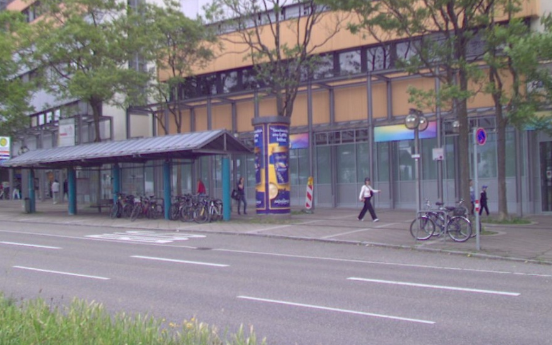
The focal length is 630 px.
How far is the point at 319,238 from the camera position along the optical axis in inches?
770

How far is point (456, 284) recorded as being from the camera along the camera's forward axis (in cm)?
1079

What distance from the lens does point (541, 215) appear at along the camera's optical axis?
27624 millimetres

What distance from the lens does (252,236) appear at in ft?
69.1

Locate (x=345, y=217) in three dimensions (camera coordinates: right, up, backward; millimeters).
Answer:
(3044, -1931, -27586)

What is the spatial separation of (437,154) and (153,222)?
12769 millimetres

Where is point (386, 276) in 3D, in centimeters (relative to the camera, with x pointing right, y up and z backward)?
(208, -189, -1184)

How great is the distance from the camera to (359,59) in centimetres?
3614

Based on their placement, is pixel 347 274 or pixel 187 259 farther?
pixel 187 259

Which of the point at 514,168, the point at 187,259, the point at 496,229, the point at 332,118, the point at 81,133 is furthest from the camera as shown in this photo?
the point at 81,133

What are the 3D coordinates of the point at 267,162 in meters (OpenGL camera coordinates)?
(-0.37, 0.39, -25.17)

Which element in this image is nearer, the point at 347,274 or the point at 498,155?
the point at 347,274

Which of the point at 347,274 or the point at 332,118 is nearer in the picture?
the point at 347,274

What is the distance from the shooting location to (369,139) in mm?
29710

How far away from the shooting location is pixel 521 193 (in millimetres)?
25866

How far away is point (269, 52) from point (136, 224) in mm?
10058

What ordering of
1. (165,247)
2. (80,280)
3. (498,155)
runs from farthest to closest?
(498,155)
(165,247)
(80,280)

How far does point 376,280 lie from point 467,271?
2744 millimetres

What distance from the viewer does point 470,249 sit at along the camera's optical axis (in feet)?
51.7

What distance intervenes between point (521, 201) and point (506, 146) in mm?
3203

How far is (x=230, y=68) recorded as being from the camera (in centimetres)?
3781

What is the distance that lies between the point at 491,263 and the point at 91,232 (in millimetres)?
15458

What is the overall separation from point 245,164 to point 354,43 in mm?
9437
